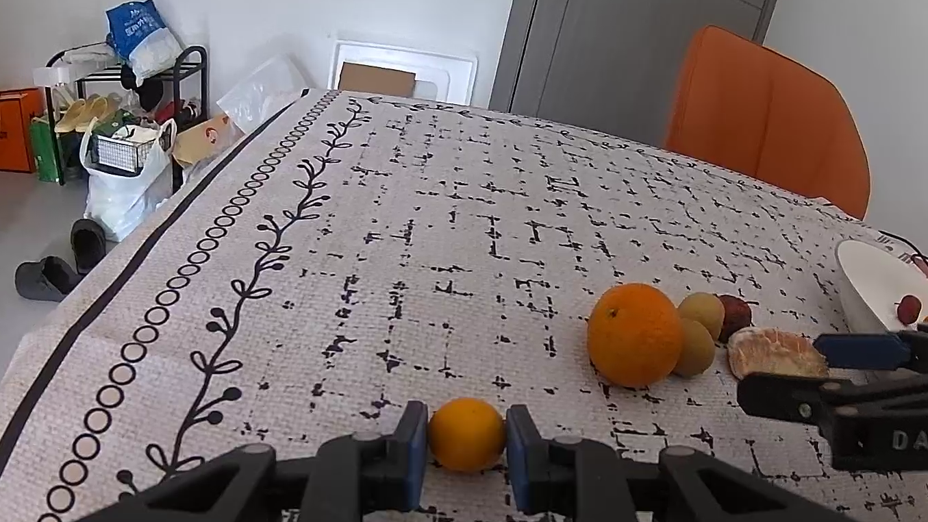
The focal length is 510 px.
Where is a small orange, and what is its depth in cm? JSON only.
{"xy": [635, 329], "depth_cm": 19.0}
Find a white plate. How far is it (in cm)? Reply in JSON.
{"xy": [879, 279], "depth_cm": 32.2}
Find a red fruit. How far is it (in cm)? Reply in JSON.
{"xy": [905, 316], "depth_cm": 30.4}
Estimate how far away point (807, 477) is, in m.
0.180
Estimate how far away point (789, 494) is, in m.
0.070
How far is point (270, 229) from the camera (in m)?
0.243
